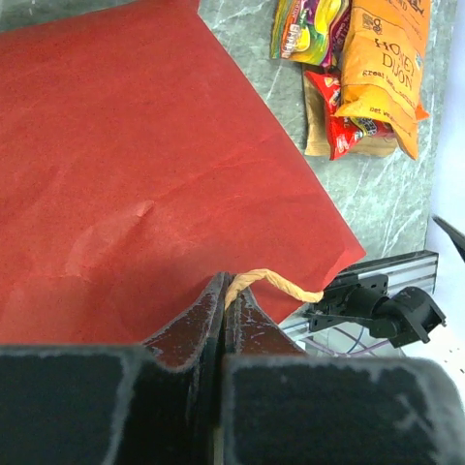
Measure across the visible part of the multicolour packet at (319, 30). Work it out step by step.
Actual size ≈ 9.0 cm
Opposite edges: (275, 23), (345, 35)
Apparent size = √((345 − 275)² + (35 − 23)²) = 71 px
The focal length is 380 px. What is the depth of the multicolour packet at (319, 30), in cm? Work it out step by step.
Distance from the camera = focal length × actual size / apparent size = 380 × 9.0 / 71 = 48.2 cm
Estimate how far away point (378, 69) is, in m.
0.446
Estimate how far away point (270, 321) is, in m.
0.098
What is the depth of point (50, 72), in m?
0.220
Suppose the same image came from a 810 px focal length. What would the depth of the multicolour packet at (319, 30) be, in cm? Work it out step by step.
Distance from the camera = focal length × actual size / apparent size = 810 × 9.0 / 71 = 102.7 cm
